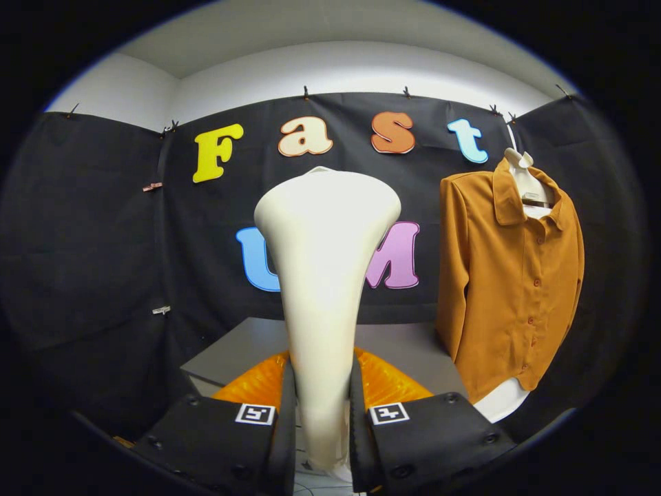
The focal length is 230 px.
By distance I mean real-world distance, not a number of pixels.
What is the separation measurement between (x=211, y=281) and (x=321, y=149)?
84.2 centimetres

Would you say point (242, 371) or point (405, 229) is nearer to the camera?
point (242, 371)

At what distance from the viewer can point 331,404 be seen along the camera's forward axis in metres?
0.094

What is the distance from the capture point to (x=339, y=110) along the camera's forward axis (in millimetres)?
865

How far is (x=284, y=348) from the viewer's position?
1.490 ft

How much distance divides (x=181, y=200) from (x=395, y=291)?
3.609ft

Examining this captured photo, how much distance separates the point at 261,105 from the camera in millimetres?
865

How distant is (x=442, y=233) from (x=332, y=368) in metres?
0.381

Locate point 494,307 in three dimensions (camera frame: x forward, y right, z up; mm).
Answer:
(336, 317, -126)

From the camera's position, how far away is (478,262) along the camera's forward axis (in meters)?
0.344

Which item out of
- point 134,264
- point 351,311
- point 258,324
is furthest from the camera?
point 134,264

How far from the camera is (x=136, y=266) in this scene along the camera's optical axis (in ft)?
2.473

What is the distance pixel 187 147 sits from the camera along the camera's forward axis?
87.7 cm

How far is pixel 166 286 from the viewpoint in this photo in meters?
0.920

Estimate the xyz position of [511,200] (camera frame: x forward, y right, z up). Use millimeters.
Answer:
(309, 336, 106)

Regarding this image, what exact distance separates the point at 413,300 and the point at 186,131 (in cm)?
149.0

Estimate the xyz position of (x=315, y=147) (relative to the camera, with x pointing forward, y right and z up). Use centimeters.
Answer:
(88.1, -6.0, 49.5)

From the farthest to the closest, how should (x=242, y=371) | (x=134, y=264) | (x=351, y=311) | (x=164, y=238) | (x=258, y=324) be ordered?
(x=164, y=238) → (x=134, y=264) → (x=258, y=324) → (x=242, y=371) → (x=351, y=311)

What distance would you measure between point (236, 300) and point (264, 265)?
238mm

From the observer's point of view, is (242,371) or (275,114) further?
(275,114)

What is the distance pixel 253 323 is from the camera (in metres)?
0.571

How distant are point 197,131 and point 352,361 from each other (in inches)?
50.75

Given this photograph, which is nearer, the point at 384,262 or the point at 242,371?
the point at 242,371
